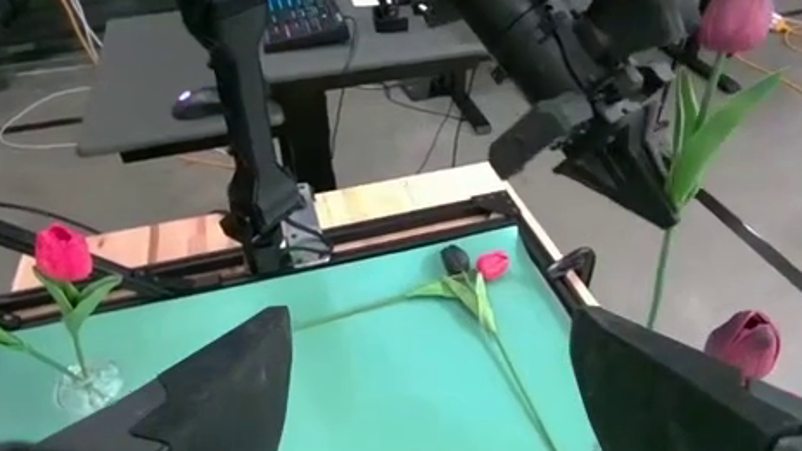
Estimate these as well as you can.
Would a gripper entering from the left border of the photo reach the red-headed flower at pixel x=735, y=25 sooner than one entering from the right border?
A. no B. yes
A
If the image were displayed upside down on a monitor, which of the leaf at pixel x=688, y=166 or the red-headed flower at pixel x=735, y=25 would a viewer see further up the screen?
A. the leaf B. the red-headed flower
A
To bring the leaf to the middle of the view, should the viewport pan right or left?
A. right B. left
A
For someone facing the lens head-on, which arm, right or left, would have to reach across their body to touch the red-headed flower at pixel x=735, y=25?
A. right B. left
A
